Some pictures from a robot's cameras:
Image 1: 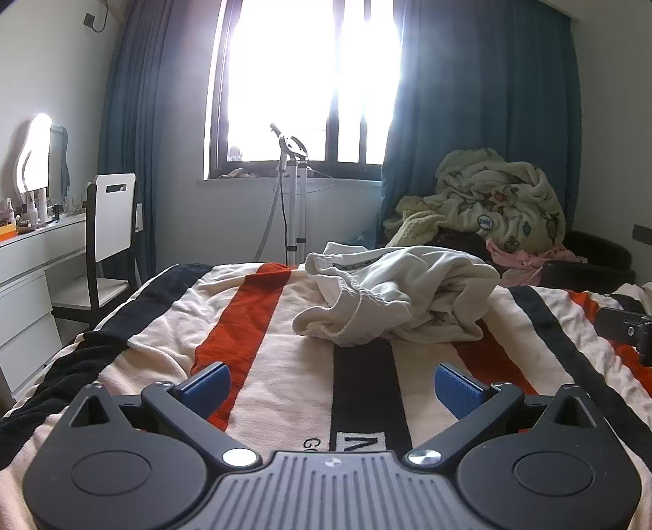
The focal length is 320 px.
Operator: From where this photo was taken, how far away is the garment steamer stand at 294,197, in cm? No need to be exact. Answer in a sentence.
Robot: The camera is 163 centimeters from the garment steamer stand at 294,197.
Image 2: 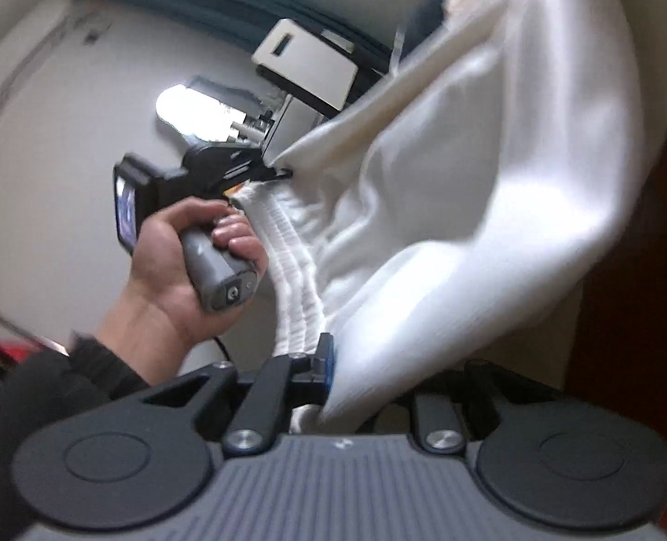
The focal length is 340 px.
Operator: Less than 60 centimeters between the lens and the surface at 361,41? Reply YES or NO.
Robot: NO
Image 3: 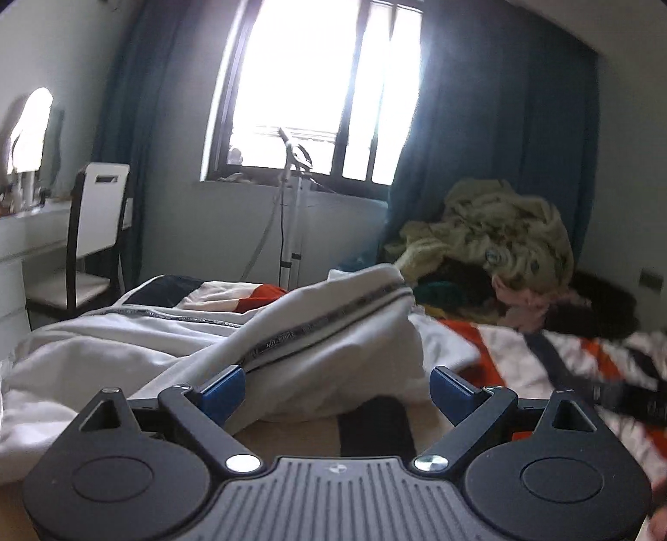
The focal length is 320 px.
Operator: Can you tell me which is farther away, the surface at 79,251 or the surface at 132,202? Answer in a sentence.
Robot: The surface at 132,202 is further.
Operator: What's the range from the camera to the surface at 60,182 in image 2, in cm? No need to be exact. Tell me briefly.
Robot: Looks like 115 centimeters.
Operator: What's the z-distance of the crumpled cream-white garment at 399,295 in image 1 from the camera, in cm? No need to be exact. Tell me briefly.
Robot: Roughly 43 centimeters from the viewpoint.
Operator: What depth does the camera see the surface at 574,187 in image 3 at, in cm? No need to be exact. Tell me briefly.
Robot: Approximately 161 centimeters.
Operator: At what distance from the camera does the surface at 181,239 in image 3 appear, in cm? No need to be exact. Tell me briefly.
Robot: 173 centimeters from the camera.
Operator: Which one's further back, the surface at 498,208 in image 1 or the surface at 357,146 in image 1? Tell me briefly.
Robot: Looks like the surface at 357,146 in image 1.
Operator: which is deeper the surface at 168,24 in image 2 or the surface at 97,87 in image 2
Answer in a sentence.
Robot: The surface at 168,24 in image 2 is further.
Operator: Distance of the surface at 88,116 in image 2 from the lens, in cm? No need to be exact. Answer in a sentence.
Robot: It's roughly 123 centimeters from the lens.
